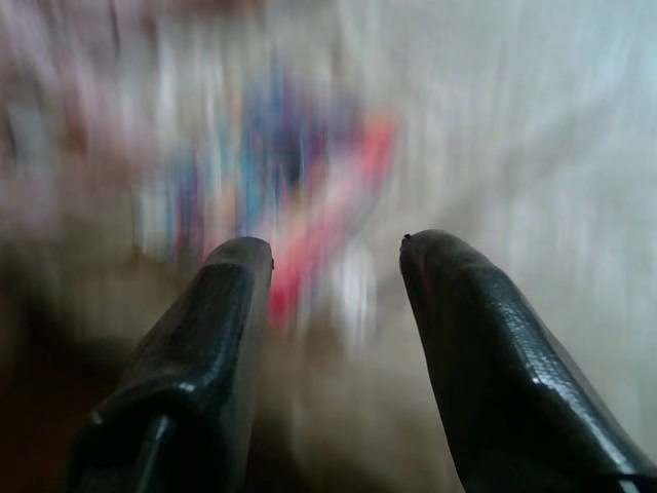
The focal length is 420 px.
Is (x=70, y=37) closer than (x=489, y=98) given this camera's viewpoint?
Yes

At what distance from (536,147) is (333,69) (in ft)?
0.71

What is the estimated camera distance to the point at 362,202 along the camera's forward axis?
1.141 ft

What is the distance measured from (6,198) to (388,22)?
0.42 meters

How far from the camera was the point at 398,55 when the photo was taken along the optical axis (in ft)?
1.46

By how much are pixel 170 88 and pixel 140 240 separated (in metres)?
0.16

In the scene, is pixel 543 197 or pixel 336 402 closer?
pixel 336 402

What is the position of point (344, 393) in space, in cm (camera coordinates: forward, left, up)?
(31.0, -1.4, -11.4)

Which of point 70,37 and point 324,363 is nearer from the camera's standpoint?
point 324,363

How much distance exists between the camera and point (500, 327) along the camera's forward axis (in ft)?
0.20

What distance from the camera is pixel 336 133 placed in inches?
14.88

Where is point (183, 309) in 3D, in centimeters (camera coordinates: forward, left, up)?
(6.4, 2.2, -1.0)

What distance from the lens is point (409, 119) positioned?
0.40m

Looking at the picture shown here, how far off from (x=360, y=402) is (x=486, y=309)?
0.882ft

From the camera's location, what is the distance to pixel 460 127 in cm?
40.1

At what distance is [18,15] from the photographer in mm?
324

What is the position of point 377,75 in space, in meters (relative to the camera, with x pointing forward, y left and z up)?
(0.428, -0.053, 0.175)

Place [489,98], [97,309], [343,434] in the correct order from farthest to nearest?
[489,98] > [97,309] > [343,434]

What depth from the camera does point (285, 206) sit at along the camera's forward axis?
33.4cm

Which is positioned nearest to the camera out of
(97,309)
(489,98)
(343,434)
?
(343,434)

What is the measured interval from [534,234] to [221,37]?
371 mm

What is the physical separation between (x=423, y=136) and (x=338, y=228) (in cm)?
13.6

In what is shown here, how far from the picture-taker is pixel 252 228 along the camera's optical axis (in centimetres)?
32.4
